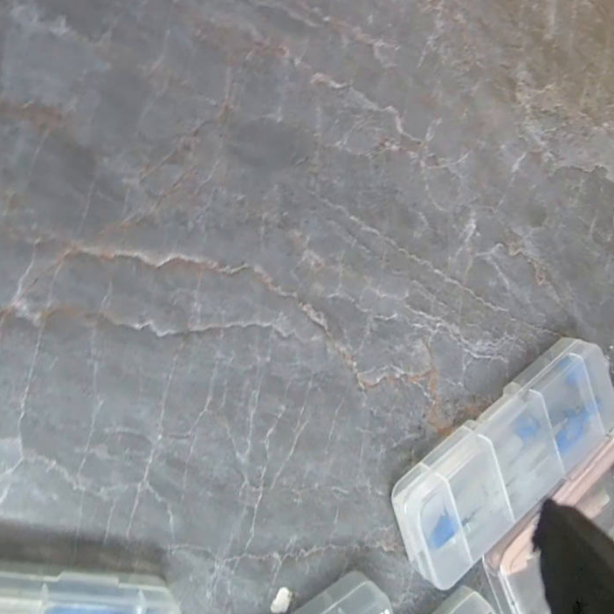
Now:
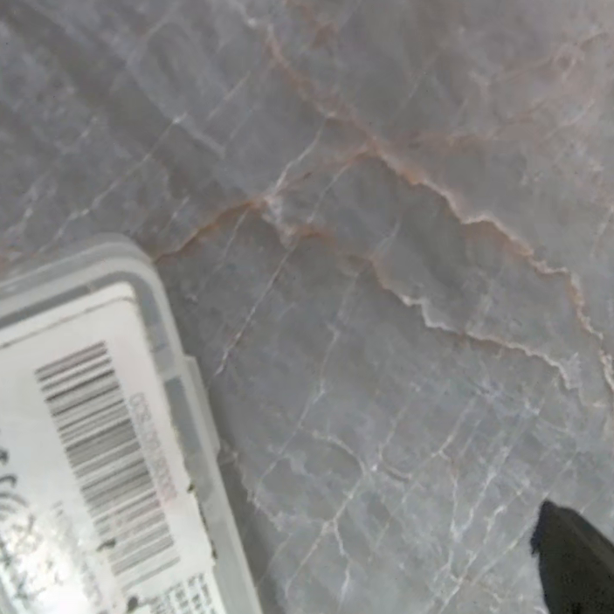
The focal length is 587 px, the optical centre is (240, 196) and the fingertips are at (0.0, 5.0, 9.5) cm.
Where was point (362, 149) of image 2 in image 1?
[66, 252]
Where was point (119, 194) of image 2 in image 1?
out of view
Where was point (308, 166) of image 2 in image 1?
[34, 275]
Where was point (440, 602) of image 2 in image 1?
[251, 508]
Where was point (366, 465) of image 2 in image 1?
[152, 437]
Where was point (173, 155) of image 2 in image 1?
out of view
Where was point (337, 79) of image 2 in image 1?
[33, 219]
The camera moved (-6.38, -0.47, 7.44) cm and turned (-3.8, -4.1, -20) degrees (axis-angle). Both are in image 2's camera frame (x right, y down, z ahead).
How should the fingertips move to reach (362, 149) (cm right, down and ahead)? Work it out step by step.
Match in image 1: (66, 252)
Lens distortion: small
With the camera's turn undone = (66, 252) rotated by (3.8, 4.1, 20) degrees = (108, 159)
Shift in x = 108 − 362 = -254 px
Pixels from centre = 108 − 240 = -132 px
Depth = (focal length × move right − pixels from centre × move ahead) / shift = (587 × (-6.38) − (-132) × 7.44) / (-254) = (-3745.06 − (-982.08)) / (-254) = -2762.98 / (-254) = 10.9 cm
Right of the camera = (x − centre x) × depth / focal length = (362 − 240) × 10.9 / 587 = 2.3 cm
Down from the camera = (y − centre y) × depth / focal length = (149 − 196) × 10.9 / 587 = -0.9 cm
From the fingertips = (right, down, depth) − fingertips = (2.3, -0.9, 10.9) − (0.0, 5.0, 9.5) = (2.3, -5.9, 1.4) cm
Would closing now pinch that exact spot? no
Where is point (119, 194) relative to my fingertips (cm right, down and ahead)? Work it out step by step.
Match in image 1: out of view, so can't triangulate
Depth ≈ 9.7 cm
Right of the camera = (x − centre x) × depth / focal length = (119 − 240) × 9.7 / 587 = -2.0 cm
Down from the camera = (y − centre y) × depth / focal length = (194 − 196) × 9.7 / 587 = 0.0 cm
From the fingertips = (right, down, depth) − fingertips = (-2.0, 0.0, 9.7) − (0.0, 5.0, 9.5) = (-2.0, -5.0, 0.2) cm
Would closing now pinch that exact spot? no
